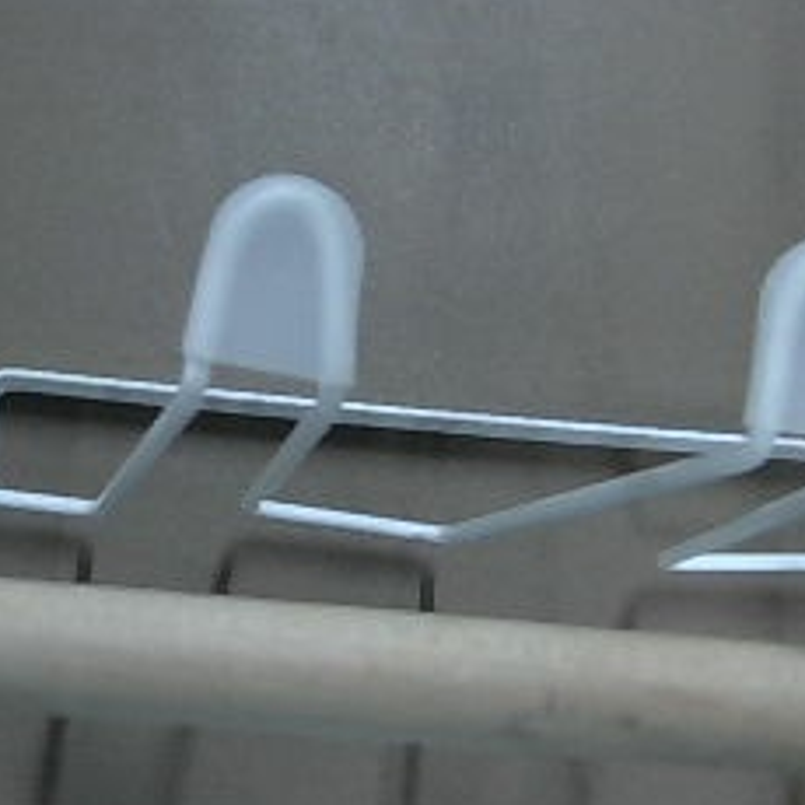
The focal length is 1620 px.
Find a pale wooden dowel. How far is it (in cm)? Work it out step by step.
Location: (113, 652)
Edges: (564, 755), (575, 626)
Size in the image = sqrt((575 - 564)**2 + (755 - 626)**2) = 129 px
Real size ~ 1.3 cm
Distance from the camera = focal length * real size / size in the image = 1620 * 1.3 / 129 = 16.3 cm
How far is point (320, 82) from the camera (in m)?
0.372
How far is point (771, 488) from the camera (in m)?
0.353
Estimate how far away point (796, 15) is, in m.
0.382
